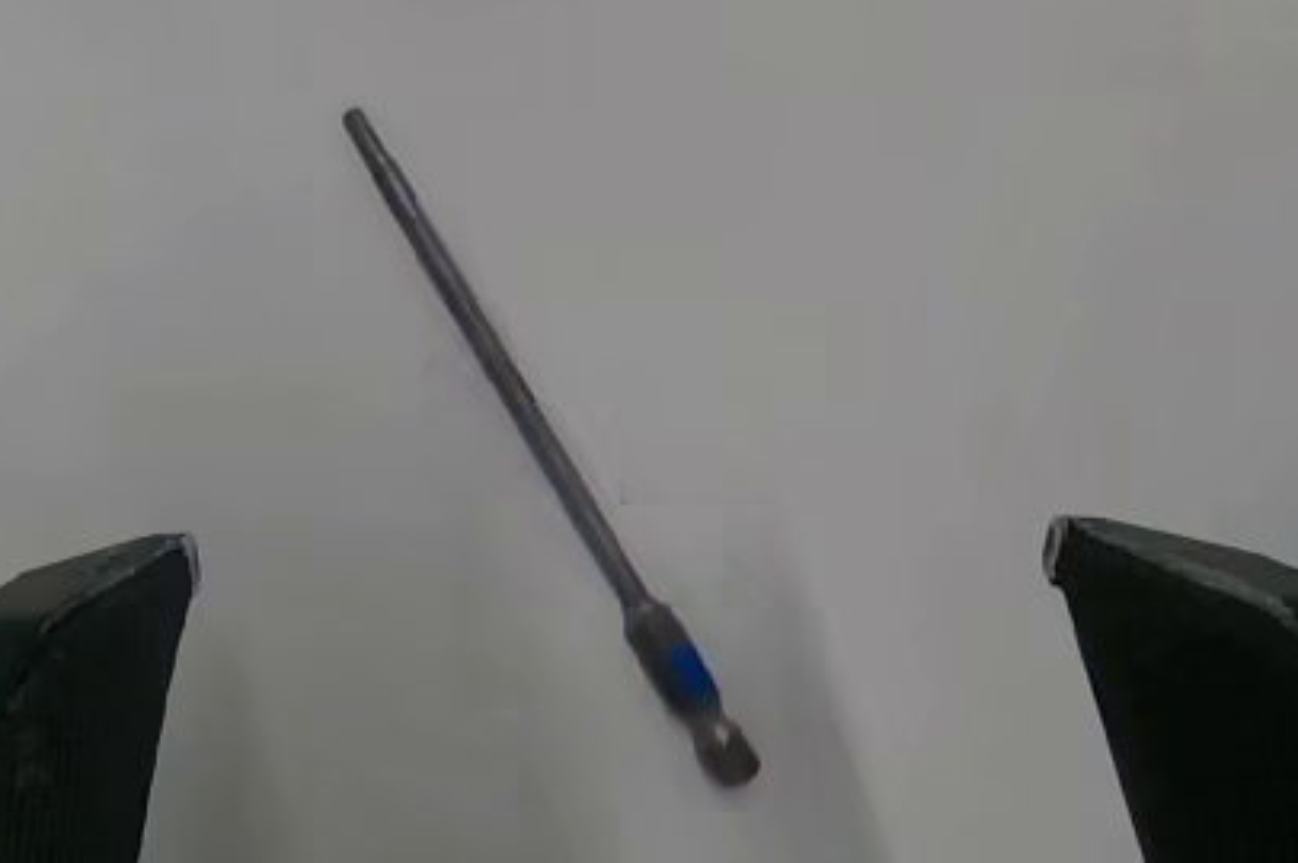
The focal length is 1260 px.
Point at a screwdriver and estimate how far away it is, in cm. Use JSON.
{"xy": [656, 637], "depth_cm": 16.3}
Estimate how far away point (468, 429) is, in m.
0.16
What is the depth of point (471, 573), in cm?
15.4
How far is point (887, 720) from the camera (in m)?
0.17
